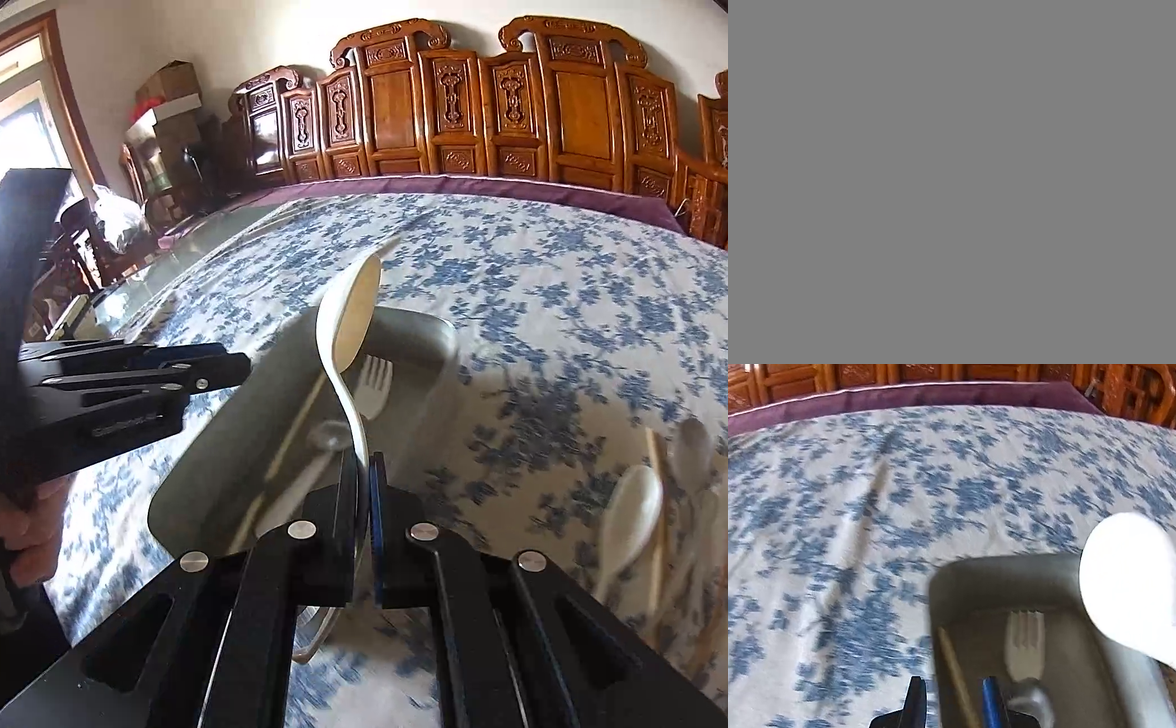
What's the length of the vector from the metal spoon near x=1030, y=701 to the grey metal tray near x=1001, y=569 (centimetres)?
Roughly 8.4 cm.

How far back from the lens is the grey metal tray near x=1001, y=569 (centimetres)?
About 21.2 cm.

How far does the wooden chopstick near x=966, y=703 lie from the point of view of this shot (centimetres)?
18.8 cm or so.

Give the depth of the surface at x=752, y=726 relative to the camera. Report lengths in centimetres.
17.0 cm from the camera.

Estimate the camera's range to the metal spoon near x=1030, y=701. Report lengths in centimetres.
18.8 cm or so.

